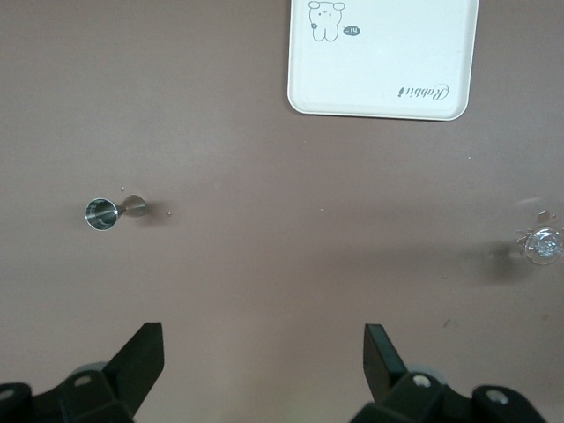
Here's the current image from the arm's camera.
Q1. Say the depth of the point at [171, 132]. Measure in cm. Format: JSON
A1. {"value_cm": 58.9}

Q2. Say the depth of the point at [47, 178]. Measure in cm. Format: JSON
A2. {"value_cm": 59.7}

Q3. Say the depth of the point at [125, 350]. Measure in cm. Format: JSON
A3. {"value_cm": 12.4}

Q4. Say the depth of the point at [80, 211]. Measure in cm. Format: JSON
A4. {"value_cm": 60.6}

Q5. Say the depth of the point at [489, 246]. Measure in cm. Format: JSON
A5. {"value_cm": 62.2}

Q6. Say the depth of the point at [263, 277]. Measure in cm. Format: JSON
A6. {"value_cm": 62.5}

